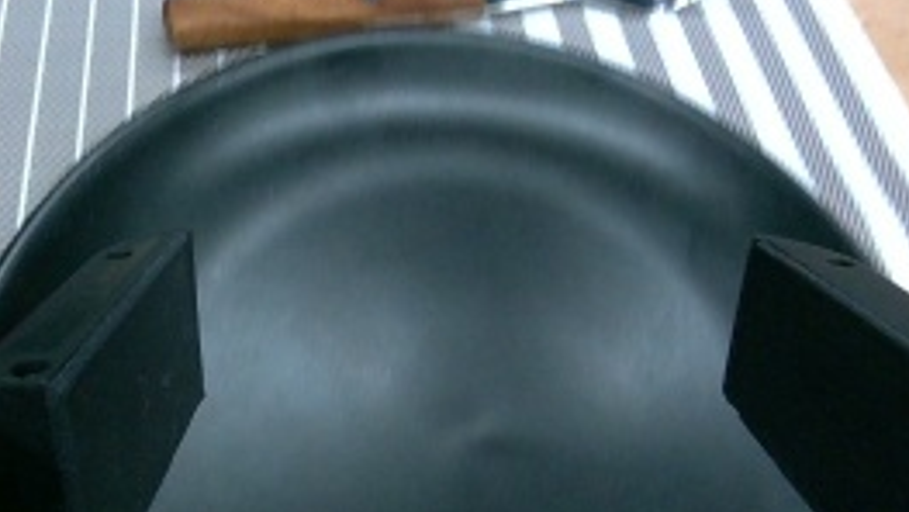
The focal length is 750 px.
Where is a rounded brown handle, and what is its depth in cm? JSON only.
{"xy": [271, 15], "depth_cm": 21.9}
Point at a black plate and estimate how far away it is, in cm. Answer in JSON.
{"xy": [475, 489], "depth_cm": 16.5}
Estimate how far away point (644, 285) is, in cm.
19.5
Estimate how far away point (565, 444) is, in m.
0.173
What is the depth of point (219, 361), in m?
0.172
